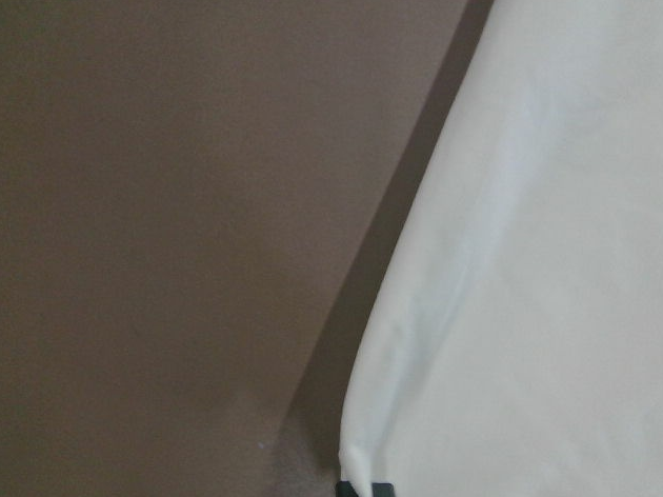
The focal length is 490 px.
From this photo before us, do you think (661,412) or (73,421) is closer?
(73,421)

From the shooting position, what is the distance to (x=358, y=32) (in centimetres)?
16.5

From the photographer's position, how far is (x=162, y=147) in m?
0.156

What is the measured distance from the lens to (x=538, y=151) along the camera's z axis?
0.567 ft

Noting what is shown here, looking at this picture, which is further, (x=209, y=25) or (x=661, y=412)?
(x=661, y=412)

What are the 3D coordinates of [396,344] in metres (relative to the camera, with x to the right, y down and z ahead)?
(0.021, 0.032, 0.162)

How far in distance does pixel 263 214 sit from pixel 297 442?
0.251 ft

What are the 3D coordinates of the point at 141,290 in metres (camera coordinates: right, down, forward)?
(-0.060, 0.013, 0.155)

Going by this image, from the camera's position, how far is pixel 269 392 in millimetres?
161

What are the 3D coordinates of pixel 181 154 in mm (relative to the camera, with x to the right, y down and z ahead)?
(-48, -30, 157)

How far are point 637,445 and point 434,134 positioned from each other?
136 millimetres

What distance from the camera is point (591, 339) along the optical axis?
17.6cm

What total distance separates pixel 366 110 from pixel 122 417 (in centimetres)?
12.7

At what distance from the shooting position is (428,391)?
0.164 m

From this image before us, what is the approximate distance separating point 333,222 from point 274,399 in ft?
0.202

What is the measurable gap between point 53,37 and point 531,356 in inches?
7.44

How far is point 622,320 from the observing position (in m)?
0.178

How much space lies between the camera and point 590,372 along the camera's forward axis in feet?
0.577

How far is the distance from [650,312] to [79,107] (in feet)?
0.685

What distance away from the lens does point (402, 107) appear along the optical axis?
167mm
